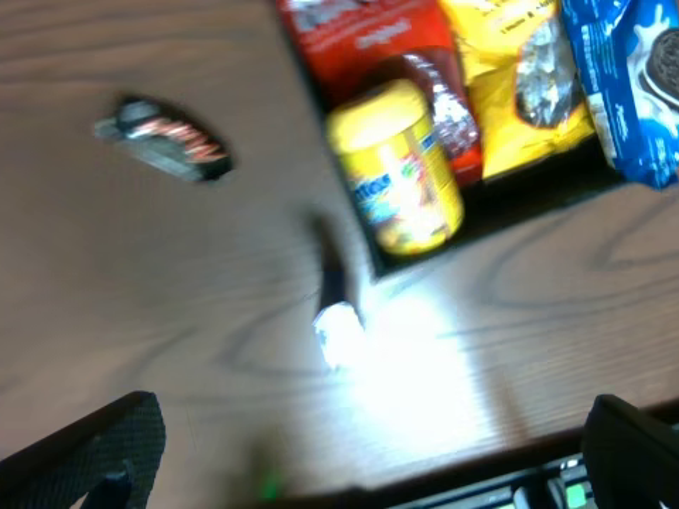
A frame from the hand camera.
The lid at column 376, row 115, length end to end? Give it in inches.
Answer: around 2.2 inches
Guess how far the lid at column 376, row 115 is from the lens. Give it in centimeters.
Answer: around 23.8 centimeters
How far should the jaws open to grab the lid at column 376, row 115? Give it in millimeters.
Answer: around 24 millimeters
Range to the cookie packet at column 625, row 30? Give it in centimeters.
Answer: around 22.6 centimeters
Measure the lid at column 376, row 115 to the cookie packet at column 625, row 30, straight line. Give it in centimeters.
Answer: around 13.0 centimeters
